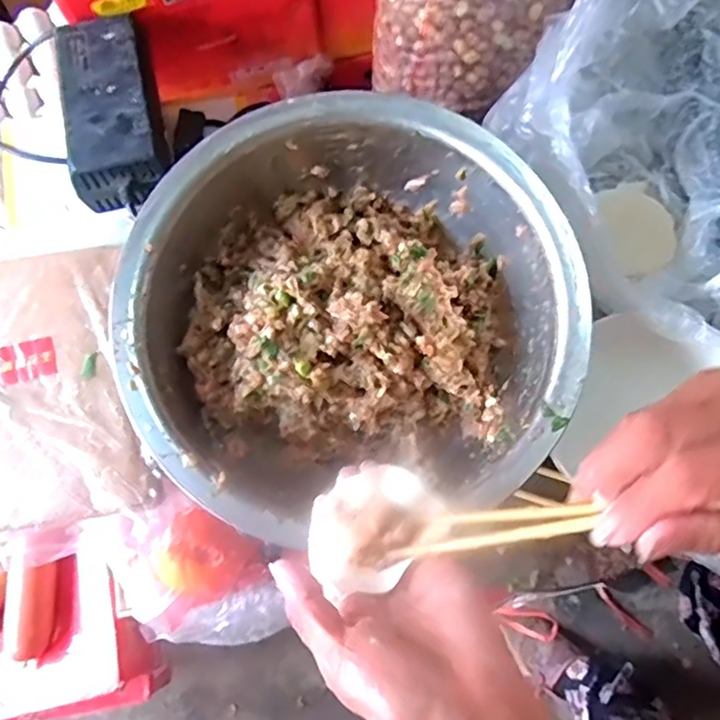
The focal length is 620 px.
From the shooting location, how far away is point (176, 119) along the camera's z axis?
22.04 inches

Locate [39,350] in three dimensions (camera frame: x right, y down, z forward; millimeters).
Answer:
(-239, -7, 460)

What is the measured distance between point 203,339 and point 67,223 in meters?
0.195

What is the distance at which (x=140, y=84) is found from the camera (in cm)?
51.4

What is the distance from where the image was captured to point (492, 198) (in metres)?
0.468

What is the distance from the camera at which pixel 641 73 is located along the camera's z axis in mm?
536

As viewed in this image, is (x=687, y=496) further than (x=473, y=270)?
No

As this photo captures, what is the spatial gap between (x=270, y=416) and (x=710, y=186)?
0.421m

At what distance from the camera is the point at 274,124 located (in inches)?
18.00

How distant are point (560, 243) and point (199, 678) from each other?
987mm

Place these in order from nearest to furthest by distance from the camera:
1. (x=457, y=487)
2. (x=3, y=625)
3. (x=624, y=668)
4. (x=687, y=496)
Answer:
(x=687, y=496) → (x=457, y=487) → (x=3, y=625) → (x=624, y=668)

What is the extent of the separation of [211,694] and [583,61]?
1087 millimetres

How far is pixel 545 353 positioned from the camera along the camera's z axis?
0.436 m

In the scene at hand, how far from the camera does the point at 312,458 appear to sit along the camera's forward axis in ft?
1.569

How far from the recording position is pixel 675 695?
1.038 meters

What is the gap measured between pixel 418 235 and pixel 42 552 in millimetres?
572

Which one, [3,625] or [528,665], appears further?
[528,665]

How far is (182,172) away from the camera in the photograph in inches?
17.97

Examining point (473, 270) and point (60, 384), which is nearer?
point (60, 384)

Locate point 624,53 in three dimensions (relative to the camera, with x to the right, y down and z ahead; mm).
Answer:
(226, -262, 528)

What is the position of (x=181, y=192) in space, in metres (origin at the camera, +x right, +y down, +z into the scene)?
(-0.131, -0.123, 0.453)

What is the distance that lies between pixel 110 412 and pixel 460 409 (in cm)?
26.4

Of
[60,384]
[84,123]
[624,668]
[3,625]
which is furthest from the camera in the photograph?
[624,668]
